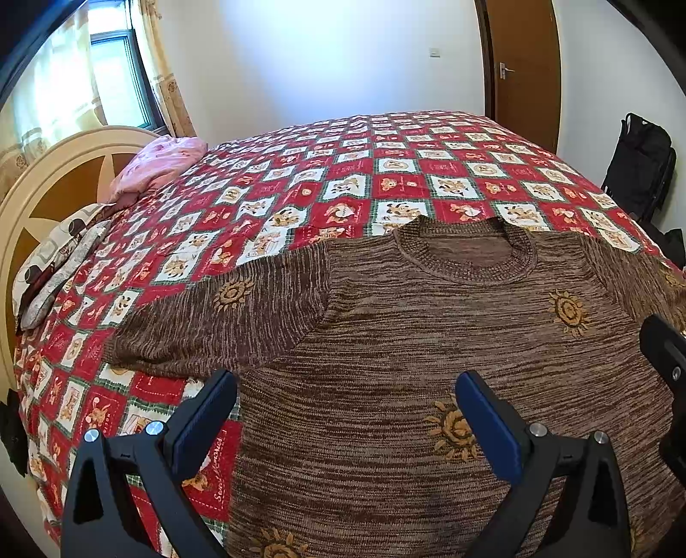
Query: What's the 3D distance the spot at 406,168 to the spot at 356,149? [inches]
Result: It comes to 8.6 inches.
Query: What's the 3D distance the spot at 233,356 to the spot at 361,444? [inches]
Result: It comes to 5.4 inches.
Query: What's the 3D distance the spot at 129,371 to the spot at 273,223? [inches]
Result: It comes to 11.6 inches.
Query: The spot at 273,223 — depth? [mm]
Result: It's 388 millimetres away.
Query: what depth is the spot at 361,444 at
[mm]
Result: Approximately 157 millimetres.
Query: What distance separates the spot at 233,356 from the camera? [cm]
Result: That's 22.1 centimetres.
